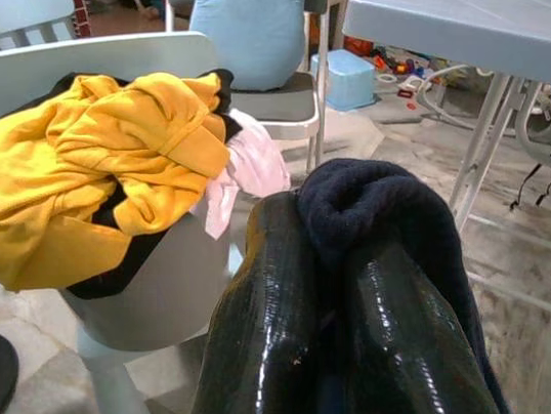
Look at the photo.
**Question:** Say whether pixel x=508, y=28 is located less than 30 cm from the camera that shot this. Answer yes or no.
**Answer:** no

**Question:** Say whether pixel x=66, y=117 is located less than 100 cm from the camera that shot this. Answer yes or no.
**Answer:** yes

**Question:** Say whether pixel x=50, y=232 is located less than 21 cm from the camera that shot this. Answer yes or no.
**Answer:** no

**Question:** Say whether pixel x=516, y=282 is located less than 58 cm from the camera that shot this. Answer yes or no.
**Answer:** no

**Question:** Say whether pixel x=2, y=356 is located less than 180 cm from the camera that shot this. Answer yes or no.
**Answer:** yes

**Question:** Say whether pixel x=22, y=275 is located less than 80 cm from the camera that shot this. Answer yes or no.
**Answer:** yes

